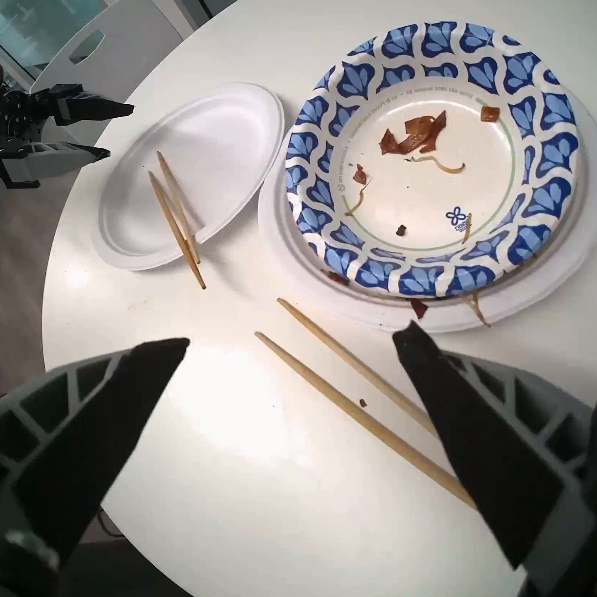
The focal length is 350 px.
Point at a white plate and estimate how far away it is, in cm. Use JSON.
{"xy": [220, 141], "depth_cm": 40.2}
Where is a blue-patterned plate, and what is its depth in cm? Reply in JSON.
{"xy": [420, 69], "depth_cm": 23.8}
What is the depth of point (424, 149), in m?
0.248
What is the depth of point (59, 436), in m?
0.061
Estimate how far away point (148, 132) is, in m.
0.458
